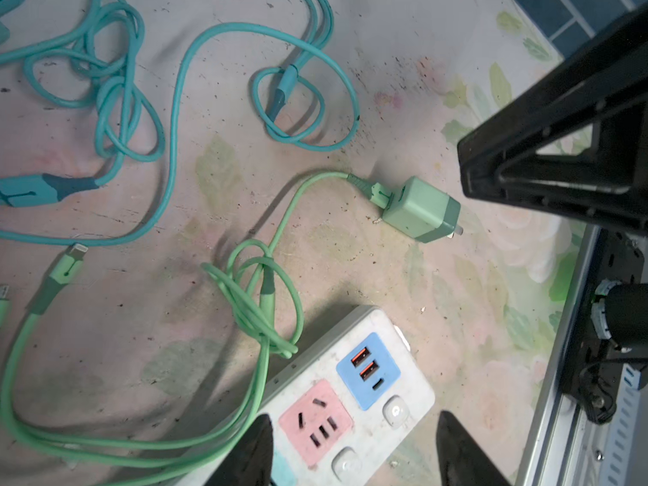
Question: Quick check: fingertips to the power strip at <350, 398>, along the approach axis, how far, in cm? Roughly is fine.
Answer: 6

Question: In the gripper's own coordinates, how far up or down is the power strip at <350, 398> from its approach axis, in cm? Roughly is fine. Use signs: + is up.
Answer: -6

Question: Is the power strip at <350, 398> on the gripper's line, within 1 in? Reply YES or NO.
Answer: NO.

